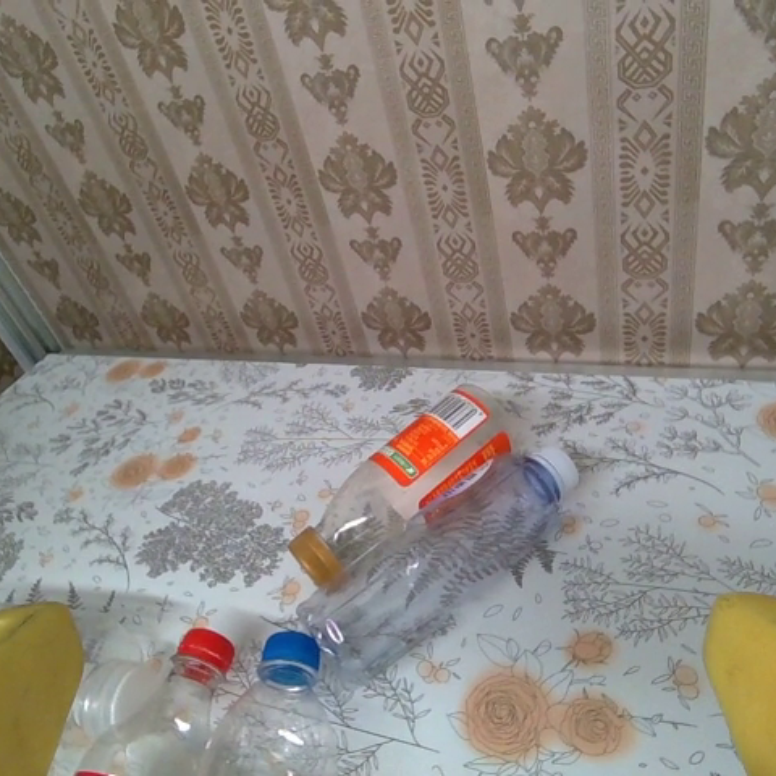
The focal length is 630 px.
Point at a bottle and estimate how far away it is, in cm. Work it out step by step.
Position in the image: (403, 590)
Edge pixels: (325, 651), (574, 465)
Size in the image = sqrt((574 - 325)^2 + (651 - 465)^2) = 311 px
Real size: about 17.8 cm
Distance = focal length * real size / size in the image = 630 * 17.8 / 311 = 36.1 cm
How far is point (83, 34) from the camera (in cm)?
50.6
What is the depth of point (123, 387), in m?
0.655
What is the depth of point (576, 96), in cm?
40.4
